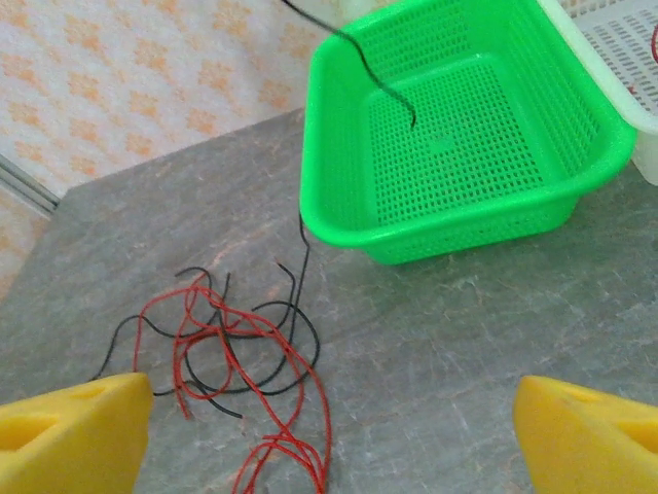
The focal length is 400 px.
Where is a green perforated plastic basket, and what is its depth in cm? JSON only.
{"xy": [517, 134], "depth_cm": 43.5}
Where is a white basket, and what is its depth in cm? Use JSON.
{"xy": [609, 33], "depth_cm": 46.9}
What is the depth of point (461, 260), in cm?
38.1
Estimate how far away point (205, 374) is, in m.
0.423
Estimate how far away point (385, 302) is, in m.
0.388
